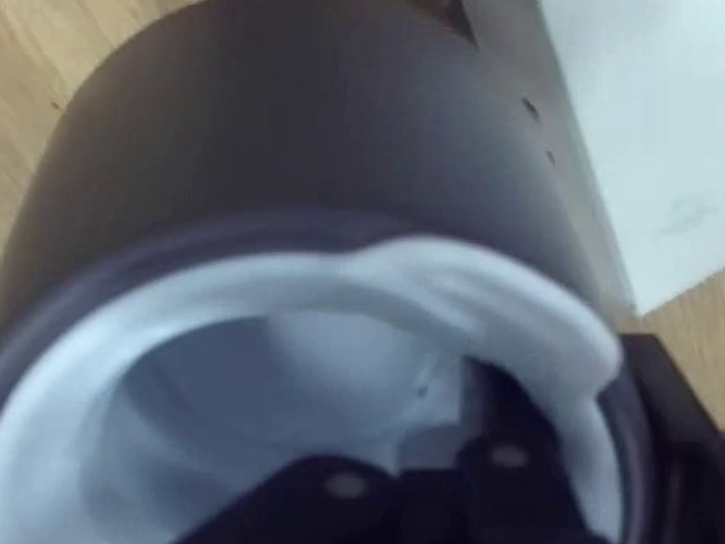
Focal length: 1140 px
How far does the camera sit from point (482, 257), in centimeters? 13.1 centimeters
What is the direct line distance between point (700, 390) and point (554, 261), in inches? 10.8 inches
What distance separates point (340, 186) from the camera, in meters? 0.131 meters
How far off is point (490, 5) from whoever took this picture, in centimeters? 25.5 centimeters
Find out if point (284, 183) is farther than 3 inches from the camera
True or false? true
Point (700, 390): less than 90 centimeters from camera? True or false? true
